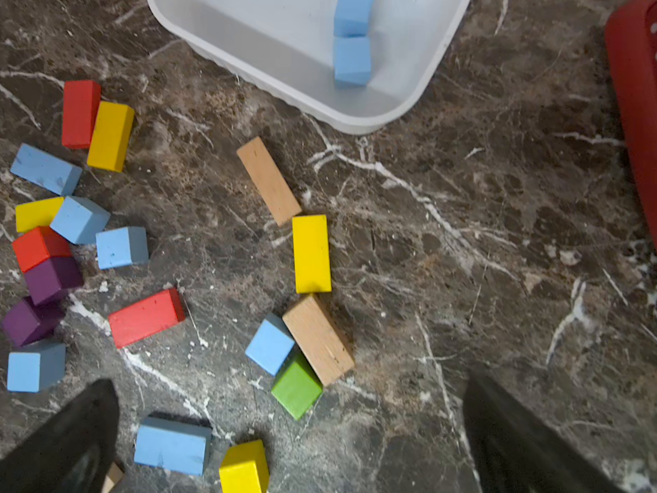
With respect to the gripper's fingertips, which is closer: the small blue block at x=37, y=167 or the blue cube at x=272, y=344?
Answer:
the blue cube
In this shot, which object is farther from the gripper's fingertips, the yellow cube at x=244, y=473 or the green cube at x=296, y=390?
Answer:
the yellow cube
